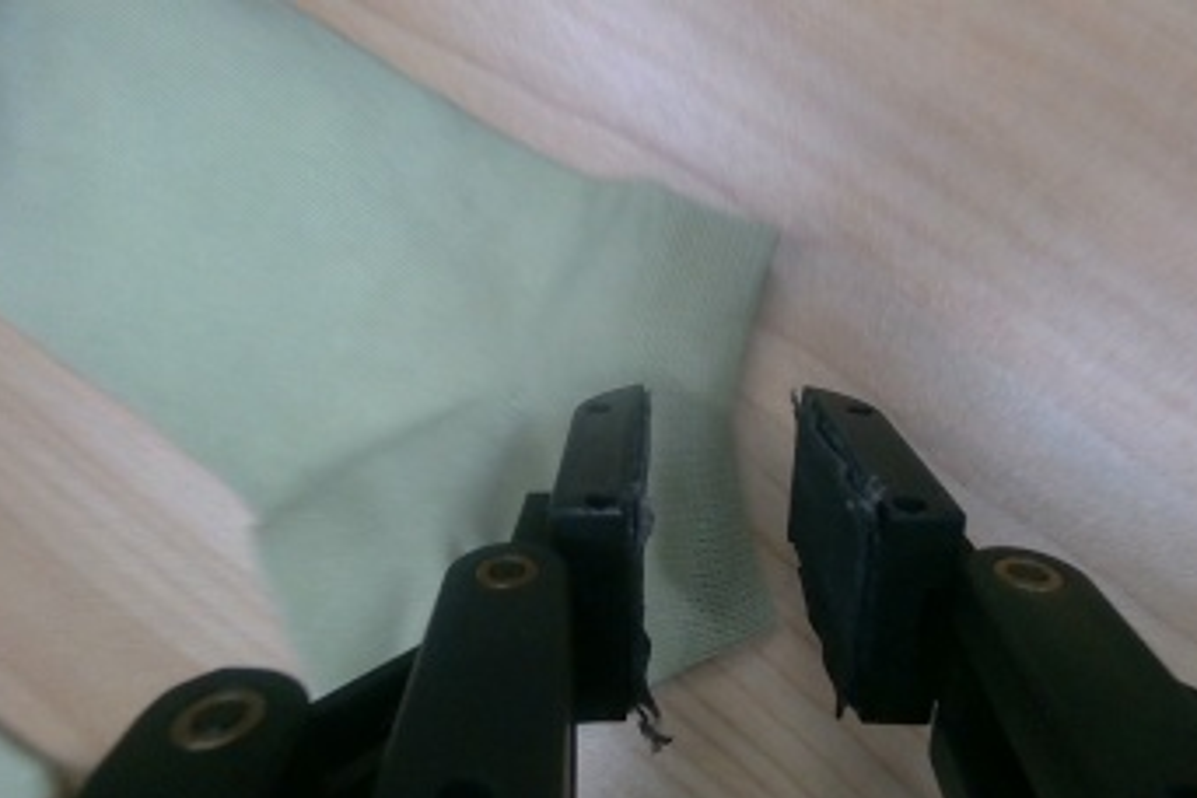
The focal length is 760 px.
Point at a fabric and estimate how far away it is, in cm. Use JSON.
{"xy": [341, 285], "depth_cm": 13.1}
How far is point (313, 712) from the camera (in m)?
0.06
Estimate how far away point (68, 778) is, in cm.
12.6
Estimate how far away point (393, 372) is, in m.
0.11
